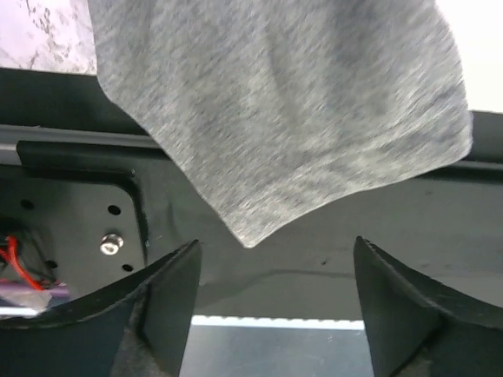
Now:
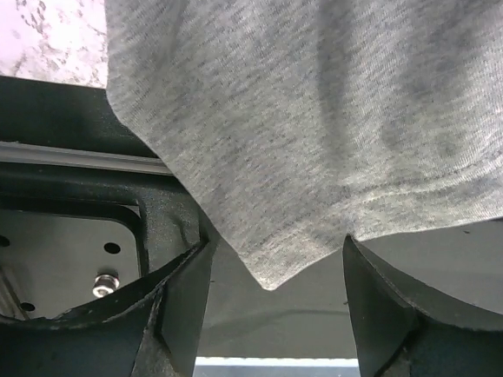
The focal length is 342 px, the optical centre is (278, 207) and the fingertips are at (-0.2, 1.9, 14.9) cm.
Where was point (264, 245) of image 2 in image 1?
[240, 206]
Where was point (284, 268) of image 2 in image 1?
[261, 227]
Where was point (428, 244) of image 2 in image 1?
[395, 204]
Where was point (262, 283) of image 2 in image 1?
[243, 241]
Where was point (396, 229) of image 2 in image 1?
[355, 188]
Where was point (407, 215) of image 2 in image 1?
[362, 174]
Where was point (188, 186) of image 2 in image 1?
[172, 154]
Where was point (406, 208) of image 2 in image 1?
[359, 166]
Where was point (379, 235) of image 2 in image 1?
[342, 195]
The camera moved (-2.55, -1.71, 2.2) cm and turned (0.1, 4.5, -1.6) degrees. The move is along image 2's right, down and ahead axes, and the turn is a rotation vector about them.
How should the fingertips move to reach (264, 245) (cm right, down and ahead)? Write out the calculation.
In image 1: (240, 206)
Lens distortion: small
With the camera's turn undone = (240, 206) rotated by (-0.1, -4.5, 1.6) degrees = (213, 205)
Parallax in x = 213 - 264 = -51 px
Pixels from centre = 213 - 278 = -65 px
Depth = (focal length · move right - pixels from centre · move ahead) / parallax = (342 · (-2.55) - (-65) · 2.2) / (-51) = (-872.1 - (-143)) / (-51) = -729.1 / (-51) = 14.3 cm
Right of the camera = (x - centre x) · depth / focal length = (264 - 278) · 14.3 / 342 = -0.6 cm
Down from the camera = (y - centre y) · depth / focal length = (245 - 207) · 14.3 / 342 = 1.6 cm
Offset = (right, down, depth) - fingertips = (-0.6, 1.6, 14.3) - (-0.2, 1.9, 14.9) = (-0.4, -0.3, -0.6) cm
If I closed now, would that point be between the fingertips? yes
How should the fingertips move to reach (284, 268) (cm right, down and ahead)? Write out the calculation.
In image 1: (261, 227)
Lens distortion: small
With the camera's turn undone = (261, 227) rotated by (-0.1, -4.5, 1.6) degrees = (233, 227)
Parallax in x = 233 - 284 = -51 px
Pixels from centre = 233 - 278 = -45 px
Depth = (focal length · move right - pixels from centre · move ahead) / parallax = (342 · (-2.55) - (-45) · 2.2) / (-51) = (-872.1 - (-99)) / (-51) = -773.1 / (-51) = 15.2 cm
Right of the camera = (x - centre x) · depth / focal length = (284 - 278) · 15.2 / 342 = 0.3 cm
Down from the camera = (y - centre y) · depth / focal length = (268 - 207) · 15.2 / 342 = 2.7 cm
Offset = (right, down, depth) - fingertips = (0.3, 2.7, 15.2) - (-0.2, 1.9, 14.9) = (0.5, 0.8, 0.3) cm
If I closed now, would that point be between the fingertips? yes
